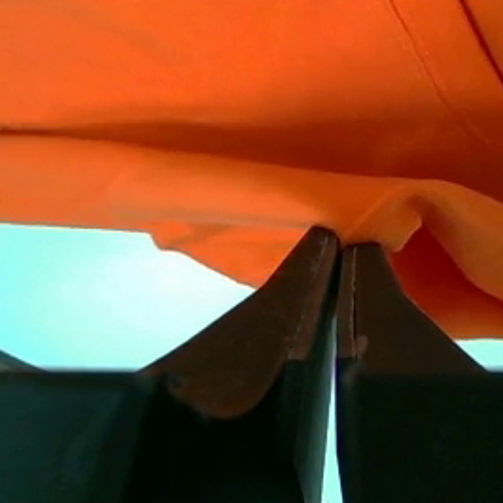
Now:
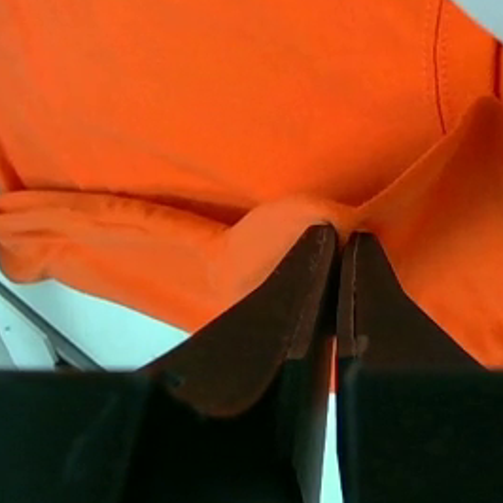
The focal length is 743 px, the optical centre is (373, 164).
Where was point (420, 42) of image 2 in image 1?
out of view
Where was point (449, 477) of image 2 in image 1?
on the gripper
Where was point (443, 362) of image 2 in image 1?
on the gripper
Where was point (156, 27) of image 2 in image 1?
out of view
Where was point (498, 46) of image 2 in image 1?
out of view
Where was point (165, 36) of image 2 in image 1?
out of view
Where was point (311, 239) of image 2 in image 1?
on the gripper
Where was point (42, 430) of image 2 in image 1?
on the gripper
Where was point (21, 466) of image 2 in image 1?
on the gripper
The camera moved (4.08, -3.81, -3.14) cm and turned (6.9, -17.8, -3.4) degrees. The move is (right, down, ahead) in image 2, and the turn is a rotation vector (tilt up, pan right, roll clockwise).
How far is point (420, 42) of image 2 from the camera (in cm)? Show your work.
Same point in image 1: out of view, so can't triangulate
Depth by eye: about 21.9 cm
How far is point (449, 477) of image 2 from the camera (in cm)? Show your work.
Same point in image 1: it moves with the camera, so can't triangulate
Depth by eye: about 3.1 cm
